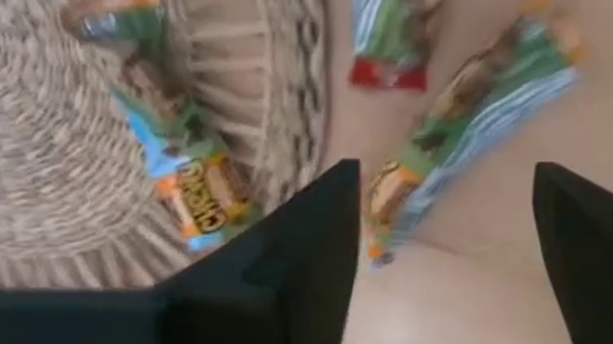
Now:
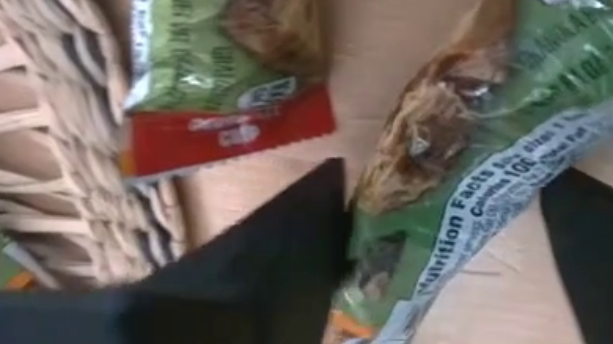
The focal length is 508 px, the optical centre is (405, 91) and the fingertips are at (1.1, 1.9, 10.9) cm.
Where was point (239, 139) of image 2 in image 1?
[385, 78]
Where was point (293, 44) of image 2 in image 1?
[422, 38]
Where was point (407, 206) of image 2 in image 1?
[452, 120]
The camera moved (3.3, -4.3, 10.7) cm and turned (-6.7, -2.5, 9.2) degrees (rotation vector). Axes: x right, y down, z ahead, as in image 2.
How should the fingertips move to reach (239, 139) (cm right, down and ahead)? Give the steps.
Same point in image 1: (385, 78)
Lens distortion: small
Corrected for the turn = (385, 78) rotated by (6.7, 2.5, -9.2) degrees = (400, 20)
Shift in x = 400 − 239 = 161 px
Pixels from centre = 400 − 405 = -5 px
Depth = (focal length × move right − pixels from centre × move ahead) / shift = (508 × 3.3 − (-5) × 10.7) / 161 = (1676.4 − (-53.5)) / 161 = 1729.9 / 161 = 10.7 cm
Right of the camera = (x − centre x) × depth / focal length = (239 − 405) × 10.7 / 508 = -3.5 cm
Down from the camera = (y − centre y) × depth / focal length = (139 − 91) × 10.7 / 508 = 1.0 cm
From the fingertips = (right, down, depth) − fingertips = (-3.5, 1.0, 10.7) − (1.1, 1.9, 10.9) = (-4.6, -0.9, -0.2) cm
If I closed now, would that point be between the fingertips? maybe
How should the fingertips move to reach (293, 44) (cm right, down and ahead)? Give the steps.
Same point in image 1: (422, 38)
Lens distortion: small
Corrected for the turn = (422, 38) rotated by (6.7, 2.5, -9.2) degrees = (431, -27)
Shift in x = 431 − 293 = 138 px
Pixels from centre = 431 − 405 = 26 px
Depth = (focal length × move right − pixels from centre × move ahead) / shift = (508 × 3.3 − 26 × 10.7) / 138 = (1676.4 − 278.2) / 138 = 1398.2 / 138 = 10.1 cm
Right of the camera = (x − centre x) × depth / focal length = (293 − 405) × 10.1 / 508 = -2.2 cm
Down from the camera = (y − centre y) × depth / focal length = (44 − 91) × 10.1 / 508 = -0.9 cm
From the fingertips = (right, down, depth) − fingertips = (-2.2, -0.9, 10.1) − (1.1, 1.9, 10.9) = (-3.3, -2.8, -0.8) cm
If I closed now, would that point be between the fingertips? no
